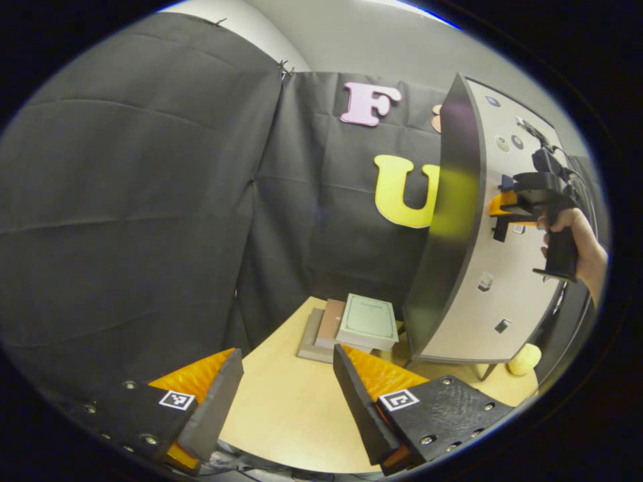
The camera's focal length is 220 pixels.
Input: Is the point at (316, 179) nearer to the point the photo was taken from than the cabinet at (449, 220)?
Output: No.
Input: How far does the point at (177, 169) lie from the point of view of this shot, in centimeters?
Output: 52.2
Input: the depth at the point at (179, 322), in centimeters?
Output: 61.3
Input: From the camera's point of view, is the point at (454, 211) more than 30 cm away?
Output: Yes.
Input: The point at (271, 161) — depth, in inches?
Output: 33.6
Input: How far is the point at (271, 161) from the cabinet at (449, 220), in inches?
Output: 29.0
